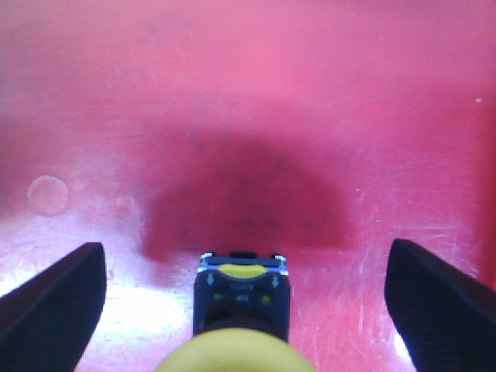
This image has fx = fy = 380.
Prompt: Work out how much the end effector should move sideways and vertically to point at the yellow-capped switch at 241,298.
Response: left 0.002 m and down 0.004 m

